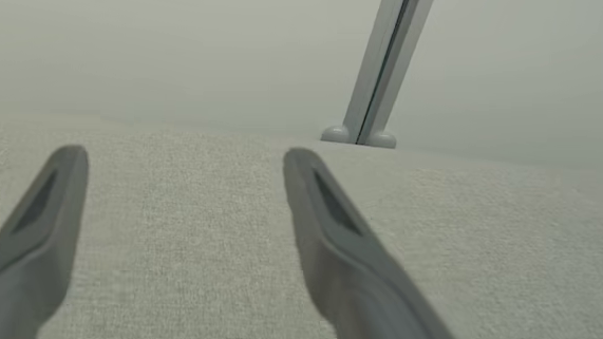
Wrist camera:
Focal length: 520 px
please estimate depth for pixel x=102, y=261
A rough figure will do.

10 inches.

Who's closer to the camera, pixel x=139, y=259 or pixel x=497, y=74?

Pixel x=139, y=259.

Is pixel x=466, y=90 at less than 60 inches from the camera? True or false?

True.

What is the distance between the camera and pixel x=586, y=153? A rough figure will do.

34 inches.

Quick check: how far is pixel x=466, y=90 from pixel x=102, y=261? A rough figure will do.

25 inches.

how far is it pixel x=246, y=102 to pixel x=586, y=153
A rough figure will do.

21 inches.

